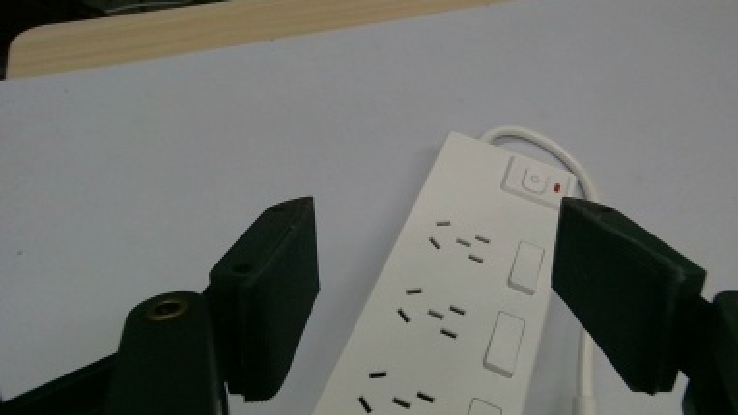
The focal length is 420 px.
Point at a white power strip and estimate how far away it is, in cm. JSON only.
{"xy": [425, 392], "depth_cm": 18.5}
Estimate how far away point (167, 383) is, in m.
0.056
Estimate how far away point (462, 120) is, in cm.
30.7
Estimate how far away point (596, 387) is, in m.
0.215
